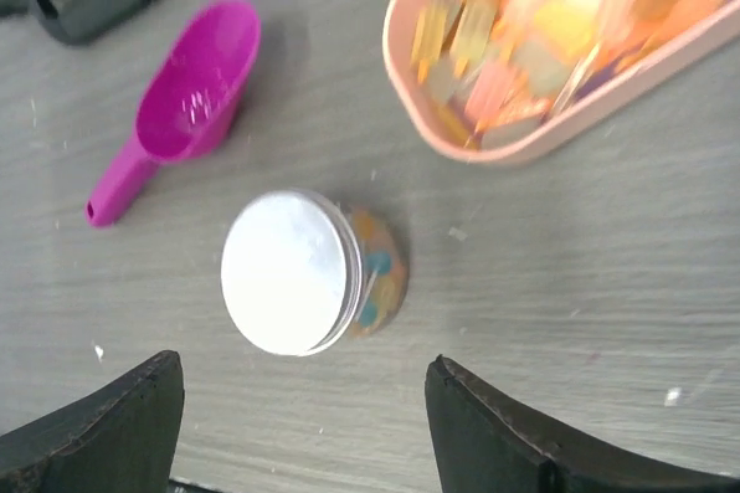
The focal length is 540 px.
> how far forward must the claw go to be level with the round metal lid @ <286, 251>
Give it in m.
Approx. 0.109 meters.
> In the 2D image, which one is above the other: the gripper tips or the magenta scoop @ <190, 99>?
The magenta scoop @ <190, 99>.
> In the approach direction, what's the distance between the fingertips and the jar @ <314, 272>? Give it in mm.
Approx. 95 millimeters.
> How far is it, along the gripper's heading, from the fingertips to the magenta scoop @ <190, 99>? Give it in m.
Approx. 0.254 meters.
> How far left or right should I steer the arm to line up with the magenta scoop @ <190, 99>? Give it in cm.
7.9 centimeters to the left.
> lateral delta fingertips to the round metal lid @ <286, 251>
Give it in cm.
1.0 centimeters to the left.
